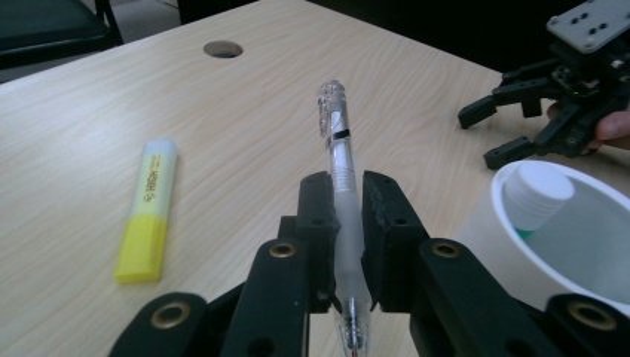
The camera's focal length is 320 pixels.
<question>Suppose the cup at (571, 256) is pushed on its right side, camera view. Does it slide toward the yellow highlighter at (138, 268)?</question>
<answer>Yes</answer>
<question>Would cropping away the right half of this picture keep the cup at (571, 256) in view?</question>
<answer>No</answer>
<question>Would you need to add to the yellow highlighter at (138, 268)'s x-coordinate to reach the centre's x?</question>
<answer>Yes</answer>
